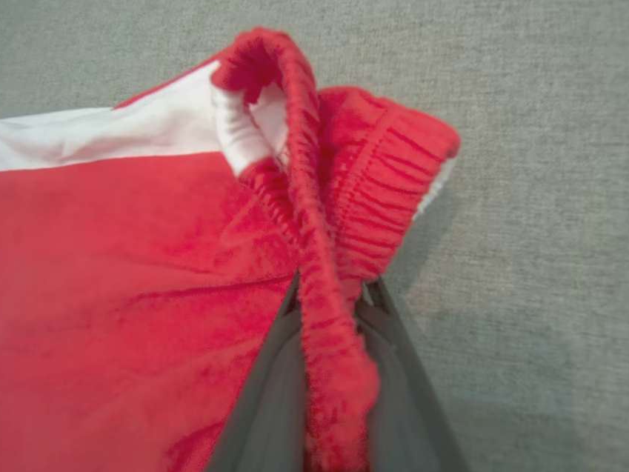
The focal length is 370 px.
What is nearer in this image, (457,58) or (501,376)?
(501,376)

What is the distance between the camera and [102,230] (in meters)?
0.151

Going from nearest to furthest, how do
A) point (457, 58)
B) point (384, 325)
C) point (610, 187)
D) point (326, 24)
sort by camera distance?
point (384, 325) → point (610, 187) → point (457, 58) → point (326, 24)

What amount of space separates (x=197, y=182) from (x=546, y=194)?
0.389 ft

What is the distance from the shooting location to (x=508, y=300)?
107 mm

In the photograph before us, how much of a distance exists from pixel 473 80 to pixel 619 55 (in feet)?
0.148

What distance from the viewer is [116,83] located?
180 mm

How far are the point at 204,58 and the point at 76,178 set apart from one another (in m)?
0.078

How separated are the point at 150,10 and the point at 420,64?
14.6 cm

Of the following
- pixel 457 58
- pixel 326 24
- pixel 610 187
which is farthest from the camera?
pixel 326 24

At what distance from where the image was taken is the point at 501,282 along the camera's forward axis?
0.356 feet

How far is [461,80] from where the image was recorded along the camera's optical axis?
0.125 metres

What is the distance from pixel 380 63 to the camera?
0.445 ft

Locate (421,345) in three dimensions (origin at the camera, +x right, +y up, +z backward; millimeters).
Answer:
(33, -34, -112)

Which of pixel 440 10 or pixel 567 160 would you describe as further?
pixel 440 10

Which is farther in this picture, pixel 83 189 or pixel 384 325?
pixel 83 189

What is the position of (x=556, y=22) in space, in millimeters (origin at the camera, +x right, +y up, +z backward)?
(83, 73, -119)

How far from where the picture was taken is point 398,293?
117 millimetres

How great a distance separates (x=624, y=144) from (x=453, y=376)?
0.087 metres

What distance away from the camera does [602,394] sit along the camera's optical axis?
0.096 meters

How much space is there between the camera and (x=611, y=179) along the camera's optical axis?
104mm

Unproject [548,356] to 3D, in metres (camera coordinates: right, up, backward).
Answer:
(0.067, -0.034, -0.101)

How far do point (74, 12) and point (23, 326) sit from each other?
0.589ft
